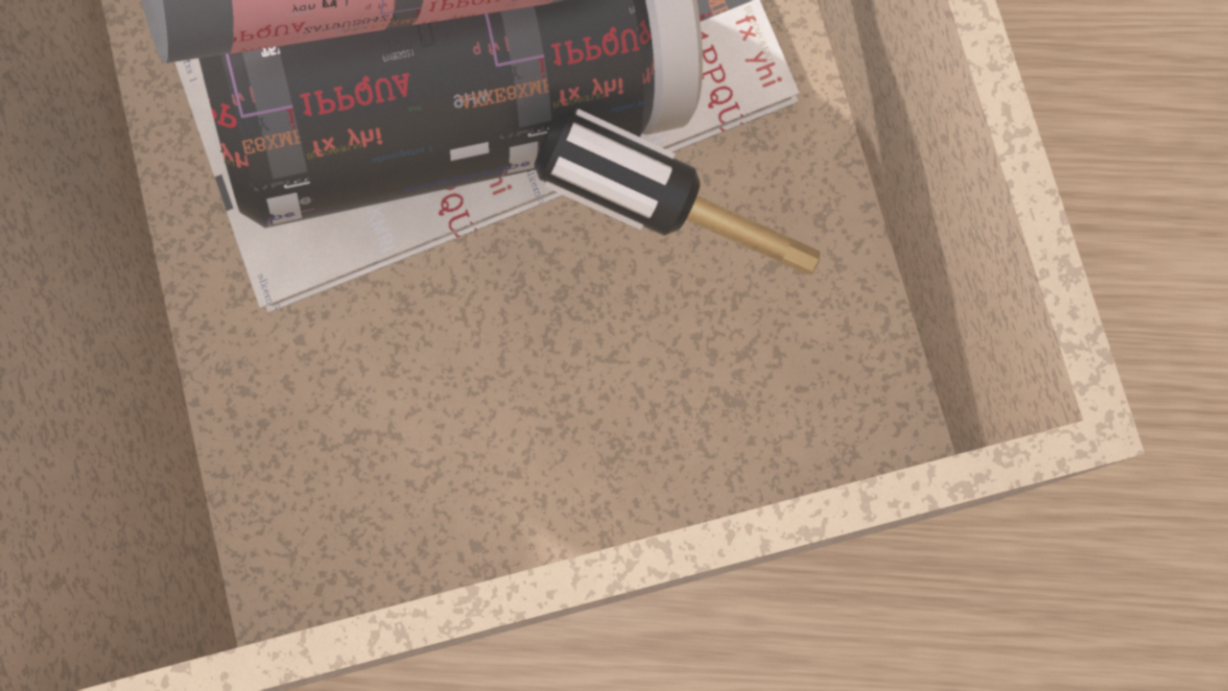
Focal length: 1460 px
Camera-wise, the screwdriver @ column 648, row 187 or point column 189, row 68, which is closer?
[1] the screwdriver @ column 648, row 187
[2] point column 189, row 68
[1] the screwdriver @ column 648, row 187
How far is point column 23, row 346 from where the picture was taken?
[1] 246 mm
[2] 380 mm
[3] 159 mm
[2] 380 mm
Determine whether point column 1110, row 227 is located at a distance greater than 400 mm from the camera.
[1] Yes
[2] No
[1] Yes
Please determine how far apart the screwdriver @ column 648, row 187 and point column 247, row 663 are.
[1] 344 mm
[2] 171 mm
[2] 171 mm
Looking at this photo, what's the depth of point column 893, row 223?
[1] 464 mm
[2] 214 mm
[1] 464 mm
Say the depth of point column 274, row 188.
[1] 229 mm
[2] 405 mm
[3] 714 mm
[2] 405 mm
